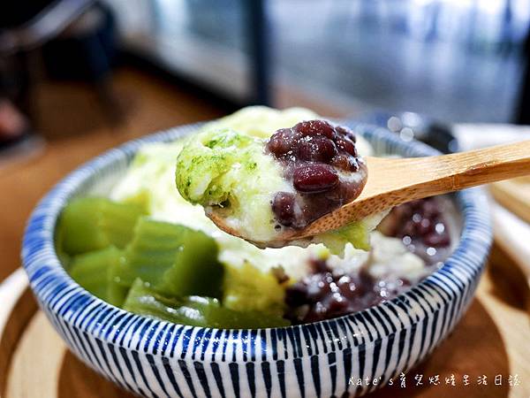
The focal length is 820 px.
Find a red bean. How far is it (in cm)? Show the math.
Pixel: (314, 178)
Edges: (292, 179), (337, 177)
Span in pixels = √((337 - 292)² + (179 - 177)²) = 45 px
True span ≈ 1.1 cm
Distance from the camera = focal length · true span / span in pixels = 820 · 1.1 / 45 = 20.0 cm
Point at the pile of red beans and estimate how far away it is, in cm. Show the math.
Pixel: (315, 171)
Edges: (298, 227), (330, 124)
Span in pixels = √((330 - 298)² + (227 - 124)²) = 108 px
True span ≈ 2.7 cm
Distance from the camera = focal length · true span / span in pixels = 820 · 2.7 / 108 = 20.5 cm
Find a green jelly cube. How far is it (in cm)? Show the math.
Pixel: (193, 309)
Edges: (126, 299), (289, 324)
Span in pixels = √((289 - 126)² + (324 - 299)²) = 165 px
True span ≈ 4.4 cm
Distance from the camera = focal length · true span / span in pixels = 820 · 4.4 / 165 = 21.9 cm
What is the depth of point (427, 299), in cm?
20.9
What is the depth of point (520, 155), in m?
0.20
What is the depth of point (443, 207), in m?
0.27
